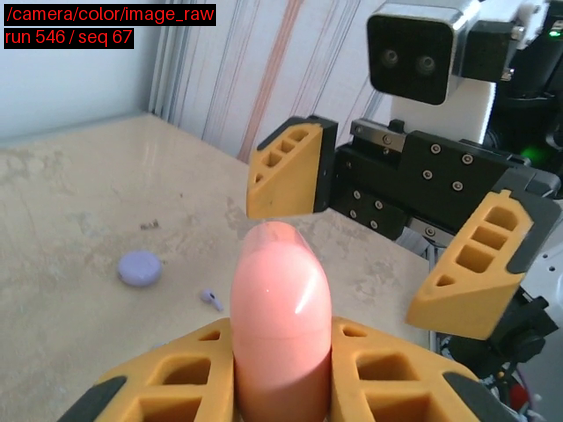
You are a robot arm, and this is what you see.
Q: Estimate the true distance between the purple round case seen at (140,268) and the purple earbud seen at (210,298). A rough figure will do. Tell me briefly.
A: Straight line: 9 cm.
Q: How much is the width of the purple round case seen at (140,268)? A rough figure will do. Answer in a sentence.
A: I'd put it at 5 cm.
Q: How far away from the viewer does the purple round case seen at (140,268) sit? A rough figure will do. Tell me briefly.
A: 41 cm or so.
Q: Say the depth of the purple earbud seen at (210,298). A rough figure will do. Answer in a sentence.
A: The camera is 42 cm from the purple earbud seen at (210,298).
